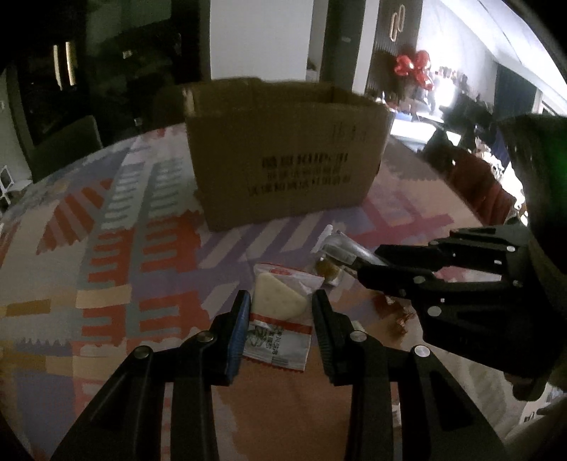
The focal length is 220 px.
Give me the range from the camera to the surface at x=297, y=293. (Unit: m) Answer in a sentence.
The distance from the camera to the surface at x=297, y=293 is 0.12 m.

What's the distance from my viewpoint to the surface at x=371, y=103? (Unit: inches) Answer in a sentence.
The surface at x=371, y=103 has a depth from the camera of 9 in.

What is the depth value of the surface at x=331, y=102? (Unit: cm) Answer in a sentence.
In camera coordinates, the surface at x=331, y=102 has a depth of 30 cm.

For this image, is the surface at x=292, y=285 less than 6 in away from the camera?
yes

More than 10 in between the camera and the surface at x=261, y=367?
no

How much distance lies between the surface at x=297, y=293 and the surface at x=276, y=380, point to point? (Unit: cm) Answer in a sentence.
The distance separating the surface at x=297, y=293 and the surface at x=276, y=380 is roughly 10 cm.

